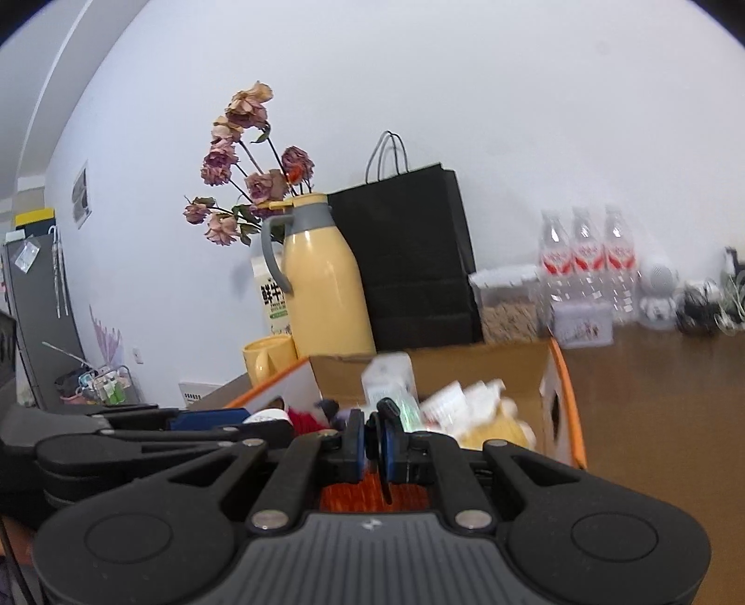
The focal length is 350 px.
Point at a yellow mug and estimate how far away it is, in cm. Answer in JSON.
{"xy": [267, 356], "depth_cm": 56.6}
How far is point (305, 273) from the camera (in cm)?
55.1
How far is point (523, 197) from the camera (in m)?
0.590
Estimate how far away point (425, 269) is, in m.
0.609
